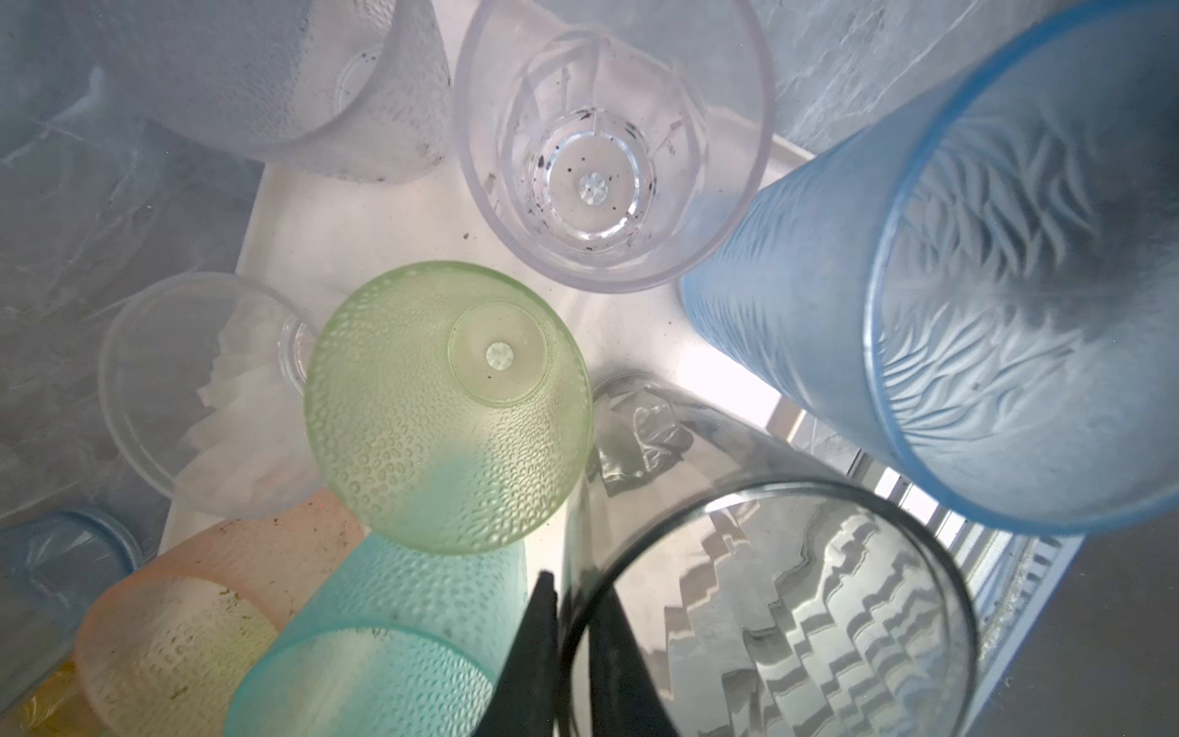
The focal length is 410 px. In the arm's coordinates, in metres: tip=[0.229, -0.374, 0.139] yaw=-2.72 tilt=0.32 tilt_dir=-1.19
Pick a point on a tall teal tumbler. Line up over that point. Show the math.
Tall teal tumbler: pixel (387, 658)
Where the gripper would land: (567, 427)
Error right in the picture ≈ -0.046 m
Error up in the picture ≈ -0.020 m
Picture right, in the arm's axes = (cos(yaw), sin(yaw)) = (cos(-2.72), sin(-2.72)) = (-0.912, -0.409)
Picture up, in the arm's axes = (-sin(yaw), cos(yaw)) = (0.409, -0.912)
Move = error right · picture right + error up · picture up = -0.046 · (-0.912, -0.409) + (-0.020) · (0.409, -0.912) = (0.034, 0.037) m
Goal = tip + move = (0.229, -0.374) + (0.034, 0.037) = (0.263, -0.337) m
Distance to move = √(0.034² + 0.037²) = 0.050 m
Lined up to begin with (within 0.02 m)? 0.050 ≥ 0.02, so no
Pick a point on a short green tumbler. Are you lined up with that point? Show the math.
Short green tumbler: pixel (415, 454)
Where the gripper would land: (567, 427)
Error right in the picture ≈ -0.043 m
Error up in the picture ≈ 0.025 m, ignoring height (the point only appears below the landing spot because of the viewpoint)
Picture right, in the arm's axes = (cos(yaw), sin(yaw)) = (cos(-2.72), sin(-2.72)) = (-0.912, -0.409)
Picture up, in the arm's axes = (-sin(yaw), cos(yaw)) = (0.409, -0.912)
Move = error right · picture right + error up · picture up = -0.043 · (-0.912, -0.409) + 0.025 · (0.409, -0.912) = (0.049, -0.005) m
Goal = tip + move = (0.229, -0.374) + (0.049, -0.005) = (0.278, -0.379) m
Distance to move = √(0.049² + (-0.005)²) = 0.049 m
Lined up (within 0.02 m)? 0.049 ≥ 0.02, so no
